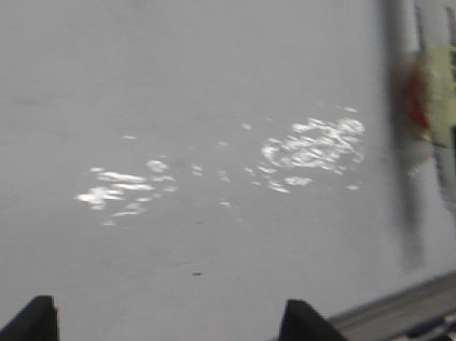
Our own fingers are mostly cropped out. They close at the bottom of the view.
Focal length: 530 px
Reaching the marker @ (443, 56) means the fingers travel 11.2cm right, 4.5cm up and 12.2cm forward.
